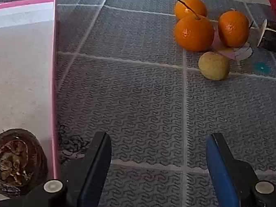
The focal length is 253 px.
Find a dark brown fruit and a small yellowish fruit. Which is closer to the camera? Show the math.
Dark brown fruit: at (15, 162), depth ≈ 11.8 cm
Small yellowish fruit: at (213, 66), depth ≈ 21.5 cm
Depths: 11.8 < 21.5
Closer: dark brown fruit
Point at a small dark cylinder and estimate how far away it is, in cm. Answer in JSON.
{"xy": [272, 35], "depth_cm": 25.8}
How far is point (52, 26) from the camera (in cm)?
26.7
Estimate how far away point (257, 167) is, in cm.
16.0
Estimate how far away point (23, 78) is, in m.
0.200
